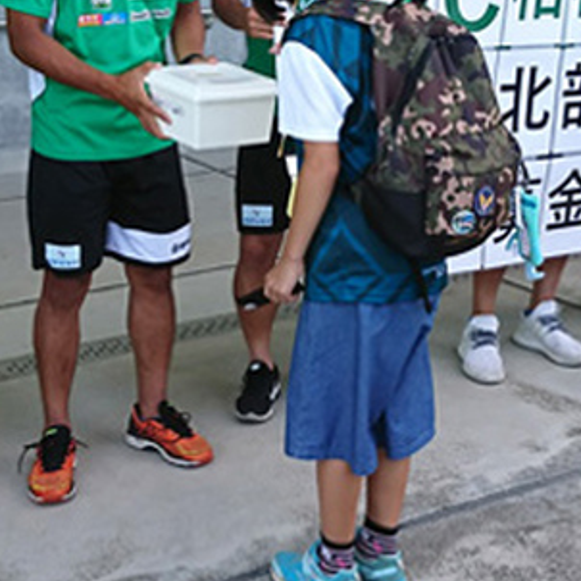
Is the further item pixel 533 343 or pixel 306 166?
pixel 533 343

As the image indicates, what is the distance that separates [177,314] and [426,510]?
1.66m

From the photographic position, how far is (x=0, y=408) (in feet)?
12.3

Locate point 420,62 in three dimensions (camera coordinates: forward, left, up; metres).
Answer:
(2.32, -0.24, 0.42)

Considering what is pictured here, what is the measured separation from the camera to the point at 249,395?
3.72 metres

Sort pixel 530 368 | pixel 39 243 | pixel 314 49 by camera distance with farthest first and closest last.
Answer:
pixel 530 368 → pixel 39 243 → pixel 314 49

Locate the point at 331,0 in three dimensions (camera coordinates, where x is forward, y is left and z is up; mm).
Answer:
(2343, -76, 534)

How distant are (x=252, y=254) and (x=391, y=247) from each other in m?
1.38

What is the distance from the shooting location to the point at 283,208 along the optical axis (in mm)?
3739

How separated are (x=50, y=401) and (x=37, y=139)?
26.5 inches

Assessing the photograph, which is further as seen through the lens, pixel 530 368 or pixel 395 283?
pixel 530 368

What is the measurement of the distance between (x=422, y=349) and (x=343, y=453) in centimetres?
27

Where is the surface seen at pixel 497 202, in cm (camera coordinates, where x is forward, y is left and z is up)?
(239, -39, 16)

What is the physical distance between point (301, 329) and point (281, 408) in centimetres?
126

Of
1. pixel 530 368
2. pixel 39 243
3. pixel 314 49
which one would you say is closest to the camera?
pixel 314 49

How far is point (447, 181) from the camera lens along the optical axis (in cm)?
233

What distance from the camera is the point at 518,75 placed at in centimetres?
392

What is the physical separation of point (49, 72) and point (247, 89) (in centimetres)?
61

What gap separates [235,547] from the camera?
3.01 metres

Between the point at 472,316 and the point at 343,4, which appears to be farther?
the point at 472,316

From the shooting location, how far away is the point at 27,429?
11.9ft

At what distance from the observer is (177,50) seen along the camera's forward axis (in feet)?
11.0

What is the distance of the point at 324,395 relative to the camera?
8.44 feet
